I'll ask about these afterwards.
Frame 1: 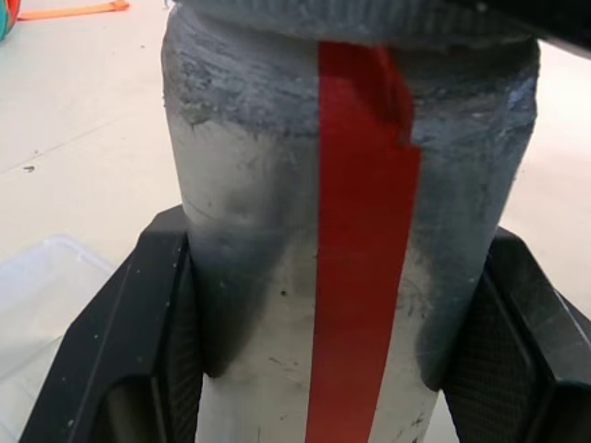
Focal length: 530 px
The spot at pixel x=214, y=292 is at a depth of 2.8 inches.
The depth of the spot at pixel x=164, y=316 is 2.5 inches.
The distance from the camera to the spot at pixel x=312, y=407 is 2.9 inches.
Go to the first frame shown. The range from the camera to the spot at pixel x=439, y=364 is 3.0 inches.
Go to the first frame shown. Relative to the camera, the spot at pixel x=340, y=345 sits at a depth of 2.6 inches.
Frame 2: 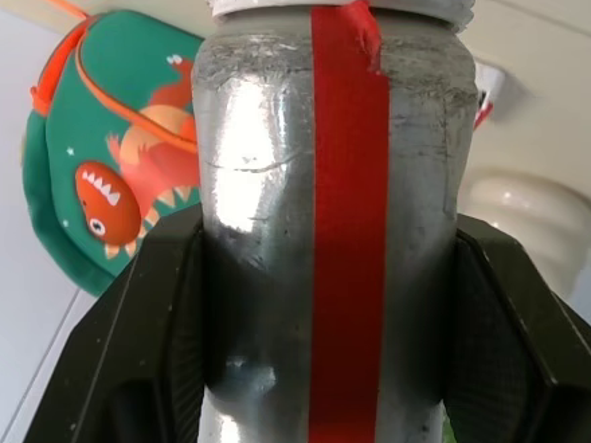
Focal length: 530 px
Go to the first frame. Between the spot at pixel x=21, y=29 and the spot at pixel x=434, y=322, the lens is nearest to the spot at pixel x=434, y=322.
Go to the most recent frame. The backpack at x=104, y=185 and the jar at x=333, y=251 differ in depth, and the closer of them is the jar.
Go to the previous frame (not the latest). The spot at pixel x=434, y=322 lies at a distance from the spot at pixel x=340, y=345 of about 0.5 inches.
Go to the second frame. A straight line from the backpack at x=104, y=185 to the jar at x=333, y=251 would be 13.4 inches long.
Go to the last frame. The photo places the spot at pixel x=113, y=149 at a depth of 14.3 inches.
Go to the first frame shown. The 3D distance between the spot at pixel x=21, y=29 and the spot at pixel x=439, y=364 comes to 23.0 inches.
